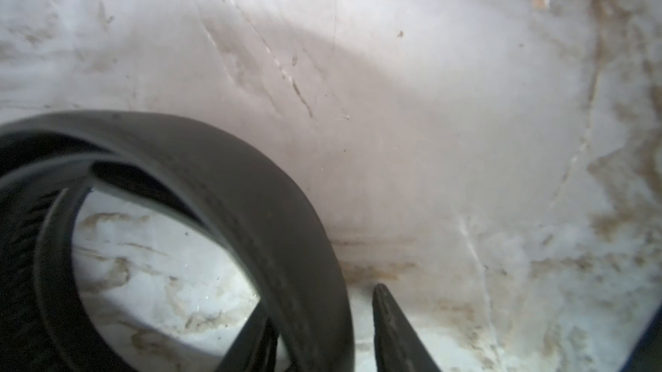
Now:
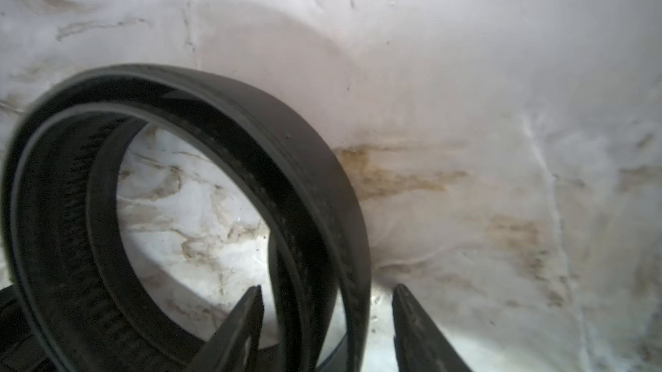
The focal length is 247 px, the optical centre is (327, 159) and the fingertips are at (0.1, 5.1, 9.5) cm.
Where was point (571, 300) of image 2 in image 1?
[499, 363]
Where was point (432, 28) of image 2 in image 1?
[383, 141]
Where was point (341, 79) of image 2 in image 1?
[301, 180]
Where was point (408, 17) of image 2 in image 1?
[362, 130]
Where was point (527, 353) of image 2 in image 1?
out of view
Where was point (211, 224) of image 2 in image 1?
[166, 315]
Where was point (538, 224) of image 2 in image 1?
[473, 304]
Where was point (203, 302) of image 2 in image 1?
out of view
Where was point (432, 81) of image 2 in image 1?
[384, 186]
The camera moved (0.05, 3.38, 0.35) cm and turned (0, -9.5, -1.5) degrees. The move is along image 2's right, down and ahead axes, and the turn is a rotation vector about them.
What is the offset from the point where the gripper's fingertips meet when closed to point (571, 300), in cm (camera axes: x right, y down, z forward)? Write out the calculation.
Match in image 1: (499, 363)
Lens distortion: small
With the camera's turn undone = (499, 363) rotated by (0, 9.5, 1.5) degrees = (562, 398)
Shift in y = 398 - 300 = 98 px
Pixels from centre = 398 - 159 = 239 px
Depth = (focal length * move down - pixels from centre * move ahead) / shift = (247 * 3.38 - 239 * 0.35) / 98 = (834.86 - 83.65) / 98 = 751.21 / 98 = 7.7 cm
Right of the camera ≈ 7.6 cm
Down from the camera ≈ 4.1 cm
Offset = (right, down, depth) - fingertips = (7.6, 4.1, 7.7) - (0.1, 5.1, 9.5) = (7.5, -1.0, -1.8) cm
Between the fingers? no
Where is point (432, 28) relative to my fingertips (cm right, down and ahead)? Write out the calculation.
Match in image 1: (383, 141)
Lens distortion: small
With the camera's turn undone = (383, 141) rotated by (0, 9.5, 1.5) degrees = (429, 142)
Shift in y = 142 - 28 = 114 px
Pixels from centre = 142 - 159 = -17 px
Depth = (focal length * move down - pixels from centre * move ahead) / shift = (247 * 3.38 - (-17) * 0.35) / 114 = (834.86 - (-5.95)) / 114 = 840.81 / 114 = 7.4 cm
Right of the camera ≈ 3.1 cm
Down from the camera ≈ -3.7 cm
Offset = (right, down, depth) - fingertips = (3.1, -3.7, 7.4) - (0.1, 5.1, 9.5) = (3.0, -8.8, -2.1) cm
Between the fingers? no
